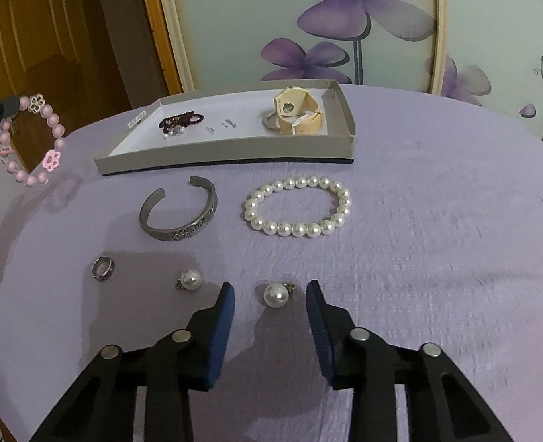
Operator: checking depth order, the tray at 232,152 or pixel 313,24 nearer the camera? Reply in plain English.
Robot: Of the tray at 232,152 and pixel 313,24, nearest the camera position is the tray at 232,152.
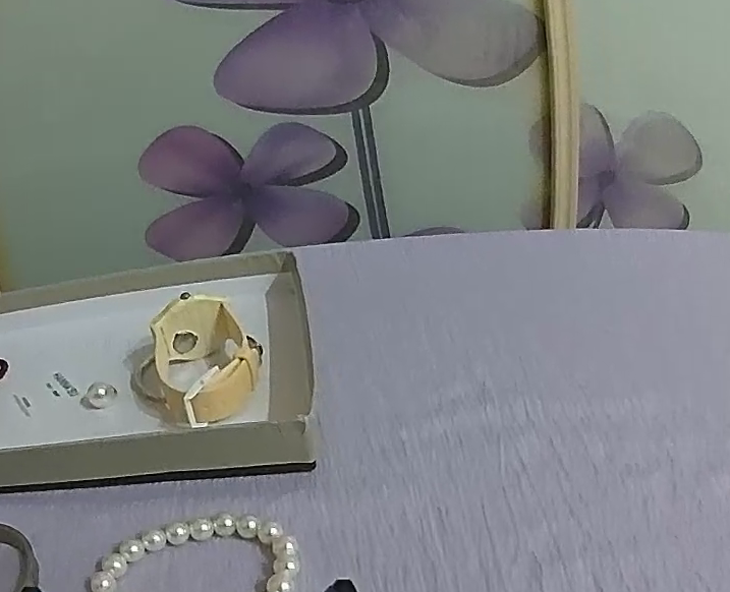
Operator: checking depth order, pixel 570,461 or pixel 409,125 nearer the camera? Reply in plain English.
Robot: Of pixel 570,461 and pixel 409,125, nearest the camera position is pixel 570,461.
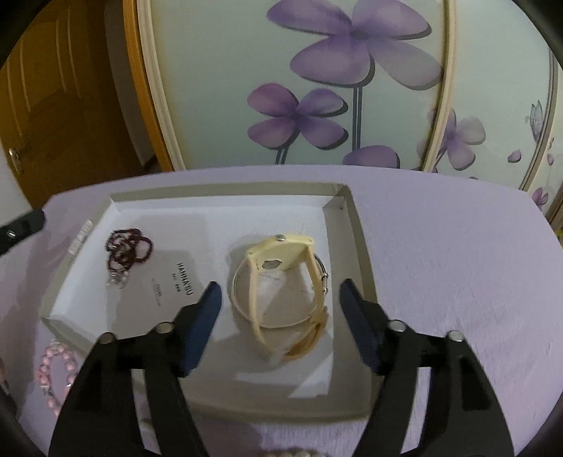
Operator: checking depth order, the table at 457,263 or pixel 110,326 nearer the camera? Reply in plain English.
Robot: Of the table at 457,263 and pixel 110,326, nearest the camera position is pixel 110,326.
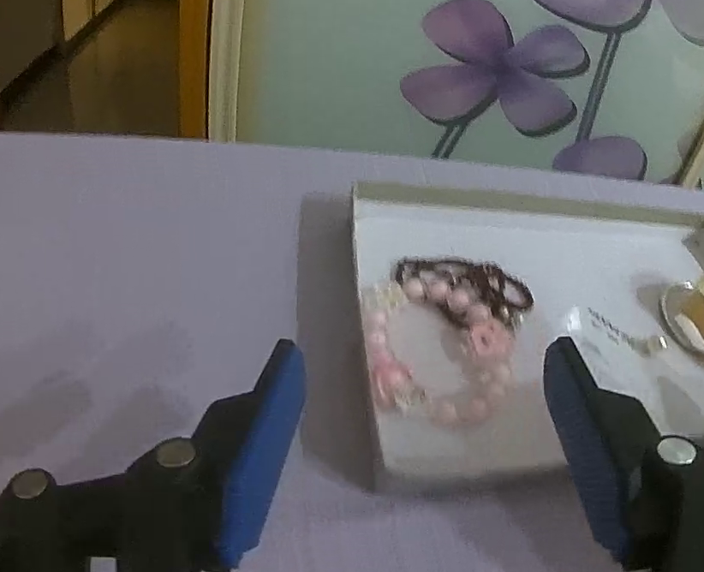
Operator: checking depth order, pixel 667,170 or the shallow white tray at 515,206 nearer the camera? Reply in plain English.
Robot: Of pixel 667,170 and the shallow white tray at 515,206, nearest the camera position is the shallow white tray at 515,206.
